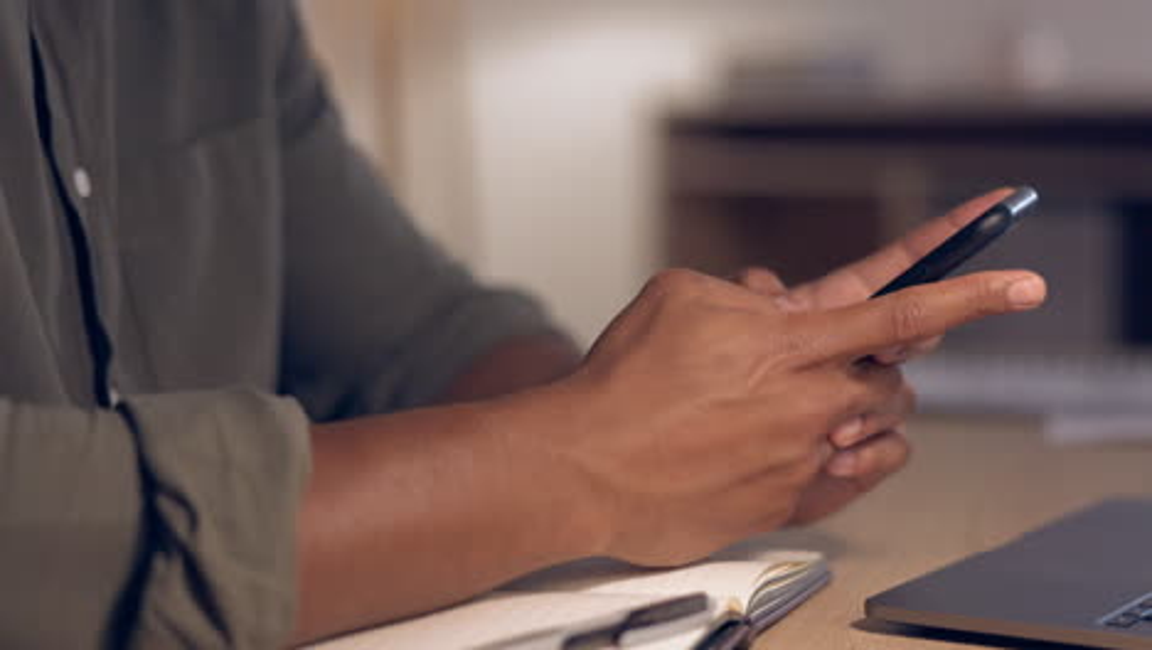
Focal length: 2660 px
Looking through the camera, the smartphone near (x=966, y=242) is about 96.2 cm away.
The depth of the spot at (x=188, y=33) is 121.3 cm.
The camera sees the spot at (x=680, y=456) at a depth of 91.0 cm.
